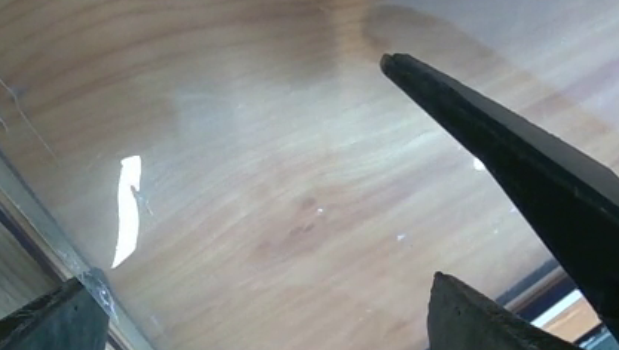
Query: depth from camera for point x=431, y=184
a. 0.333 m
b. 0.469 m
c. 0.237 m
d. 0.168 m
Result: c.
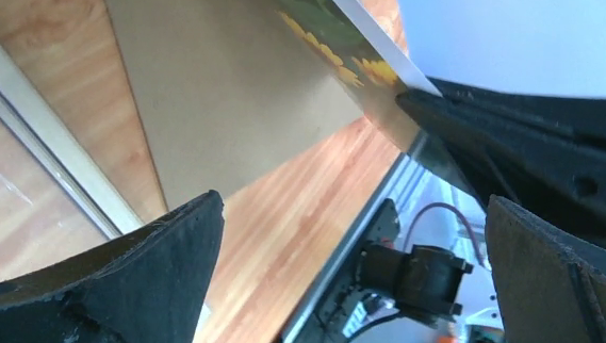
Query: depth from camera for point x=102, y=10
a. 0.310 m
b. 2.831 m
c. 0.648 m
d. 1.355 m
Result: a.
